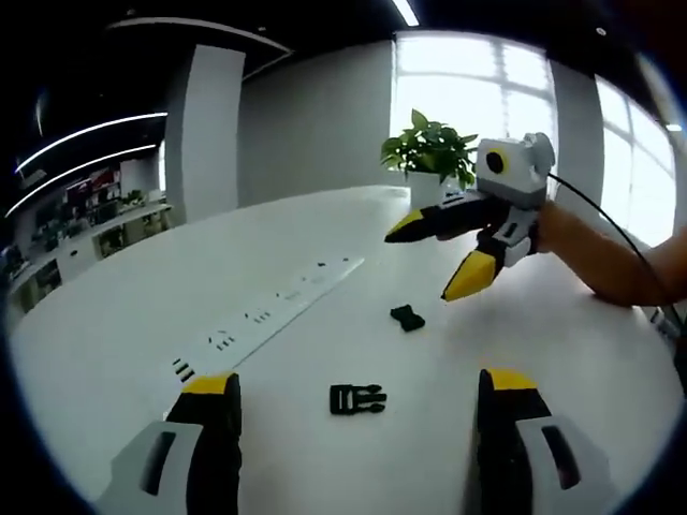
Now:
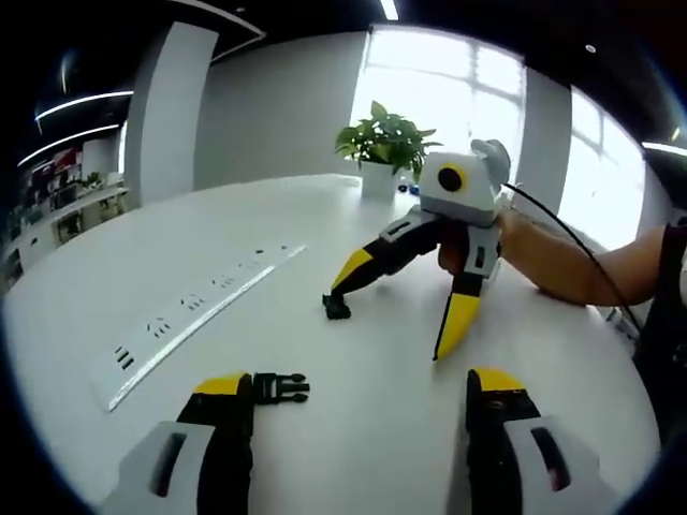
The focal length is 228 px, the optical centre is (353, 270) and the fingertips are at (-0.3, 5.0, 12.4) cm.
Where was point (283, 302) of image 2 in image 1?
[353, 314]
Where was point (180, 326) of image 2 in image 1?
[246, 339]
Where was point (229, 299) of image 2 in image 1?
[296, 312]
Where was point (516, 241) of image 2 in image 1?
[565, 237]
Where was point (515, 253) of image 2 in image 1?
[563, 248]
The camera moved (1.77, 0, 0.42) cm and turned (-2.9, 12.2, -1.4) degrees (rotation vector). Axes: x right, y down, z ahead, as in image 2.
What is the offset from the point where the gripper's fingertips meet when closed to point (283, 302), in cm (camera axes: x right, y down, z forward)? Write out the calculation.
Same point in image 1: (353, 314)
Lens distortion: too large to triangulate
Estimated depth ≈ 19.2 cm
Right of the camera ≈ -6.1 cm
Down from the camera ≈ 2.8 cm
From the fingertips = (right, down, depth) − fingertips = (-6.1, 2.8, 19.2) − (-0.3, 5.0, 12.4) = (-5.8, -2.2, 6.8) cm
Would the fingertips close on that exact spot? no
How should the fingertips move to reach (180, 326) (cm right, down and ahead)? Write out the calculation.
Same point in image 1: (246, 339)
Lens distortion: too large to triangulate
Estimated depth ≈ 13.8 cm
Right of the camera ≈ -13.7 cm
Down from the camera ≈ 4.5 cm
From the fingertips = (right, down, depth) − fingertips = (-13.7, 4.5, 13.8) − (-0.3, 5.0, 12.4) = (-13.4, -0.5, 1.4) cm
Would the fingertips close on that exact spot? no
